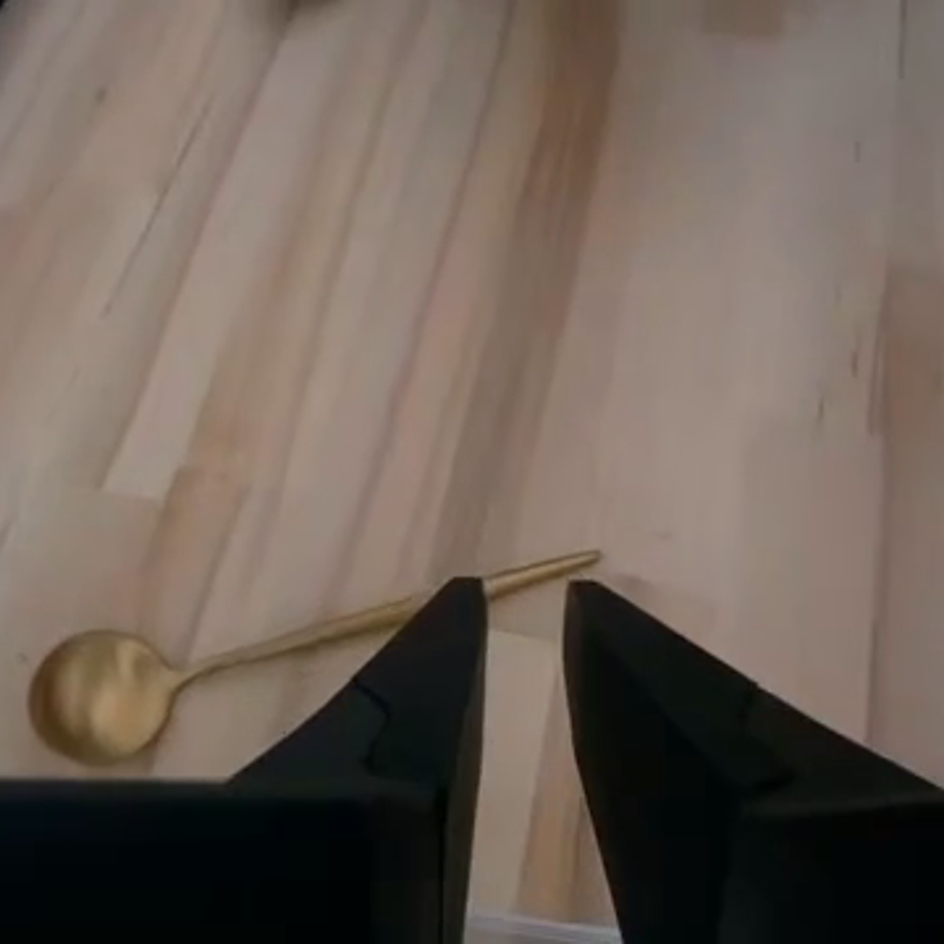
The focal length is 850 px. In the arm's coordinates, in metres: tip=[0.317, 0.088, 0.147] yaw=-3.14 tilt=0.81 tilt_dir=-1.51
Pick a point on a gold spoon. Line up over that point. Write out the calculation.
Gold spoon: at (300, 638)
Where the gripper would land: (526, 779)
Error right in the picture: about -0.070 m
Error up in the picture: about 0.042 m
Picture right, in the arm's axes = (cos(yaw), sin(yaw)) = (cos(-3.14), sin(-3.14)) = (-1.000, -0.002)
Picture up, in the arm's axes = (-sin(yaw), cos(yaw)) = (0.002, -1.000)
Move = error right * picture right + error up * picture up = -0.070 * (-1.000, -0.002) + 0.042 * (0.002, -1.000) = (0.070, -0.042) m
Target = tip + move = (0.317, 0.088) + (0.070, -0.042) = (0.387, 0.046) m
Length of the move = sqrt(0.070^2 + (-0.042)^2) = 0.082 m
Lined up already (within 0.02 m)? 0.082 >= 0.02, so no
